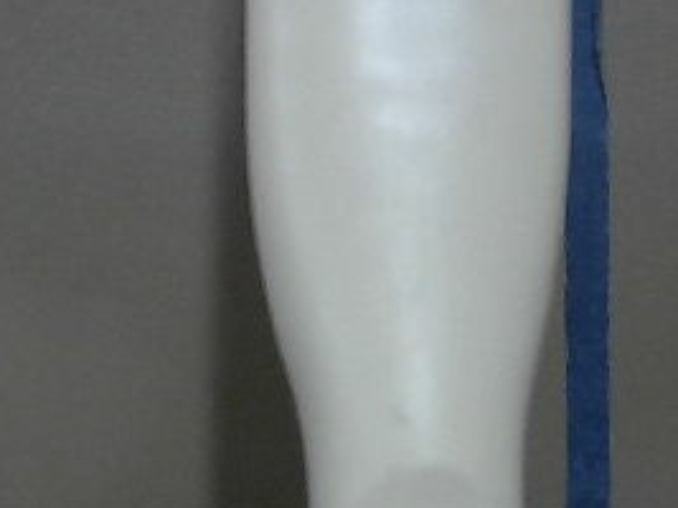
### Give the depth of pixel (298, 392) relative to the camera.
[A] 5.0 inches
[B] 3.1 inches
A

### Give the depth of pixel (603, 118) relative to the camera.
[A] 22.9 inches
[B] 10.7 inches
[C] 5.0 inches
B

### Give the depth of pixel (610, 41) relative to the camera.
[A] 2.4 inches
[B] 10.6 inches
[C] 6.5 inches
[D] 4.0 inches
B

